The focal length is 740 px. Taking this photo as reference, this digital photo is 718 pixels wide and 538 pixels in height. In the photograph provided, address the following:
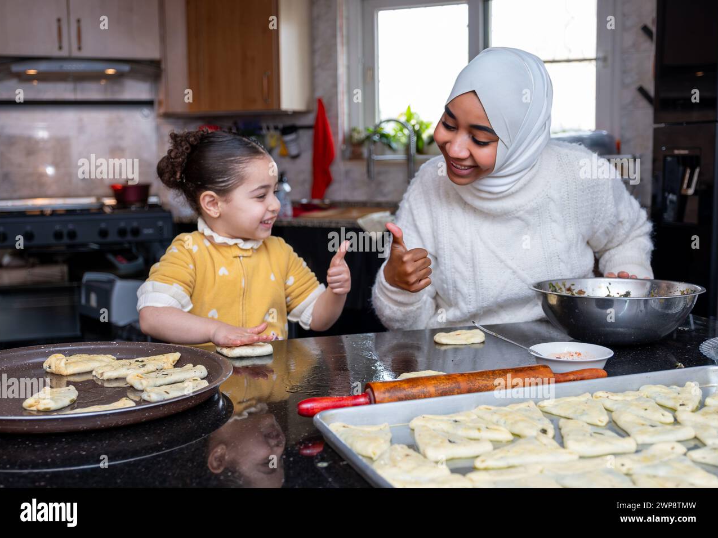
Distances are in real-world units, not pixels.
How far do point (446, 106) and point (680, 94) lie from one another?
1.81 metres

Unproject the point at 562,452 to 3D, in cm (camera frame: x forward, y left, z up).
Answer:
(91, -25, -23)

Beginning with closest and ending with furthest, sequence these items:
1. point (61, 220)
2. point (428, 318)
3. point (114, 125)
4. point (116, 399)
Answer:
point (116, 399)
point (428, 318)
point (61, 220)
point (114, 125)

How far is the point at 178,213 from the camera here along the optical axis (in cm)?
408

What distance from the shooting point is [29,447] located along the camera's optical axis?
96cm

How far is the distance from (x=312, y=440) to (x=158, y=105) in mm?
3882

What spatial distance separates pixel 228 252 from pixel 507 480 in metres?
1.22

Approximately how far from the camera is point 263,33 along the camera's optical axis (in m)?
3.98

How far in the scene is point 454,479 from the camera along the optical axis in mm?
832

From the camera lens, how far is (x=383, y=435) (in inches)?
37.6

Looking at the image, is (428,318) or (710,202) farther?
(710,202)

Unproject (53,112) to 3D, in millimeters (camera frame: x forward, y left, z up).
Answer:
(4381, 1817, 928)

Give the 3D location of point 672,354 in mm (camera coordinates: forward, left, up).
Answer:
(1421, -604, -165)

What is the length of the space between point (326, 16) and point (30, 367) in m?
3.42

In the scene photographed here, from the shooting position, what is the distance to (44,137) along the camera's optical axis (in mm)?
4377

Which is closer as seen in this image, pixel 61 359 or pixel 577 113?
pixel 61 359

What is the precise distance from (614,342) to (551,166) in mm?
652

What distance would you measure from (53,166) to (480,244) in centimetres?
330

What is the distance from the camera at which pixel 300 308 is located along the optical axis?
1.99m

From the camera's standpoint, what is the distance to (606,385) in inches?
45.7

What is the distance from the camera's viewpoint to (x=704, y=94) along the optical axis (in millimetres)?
3021
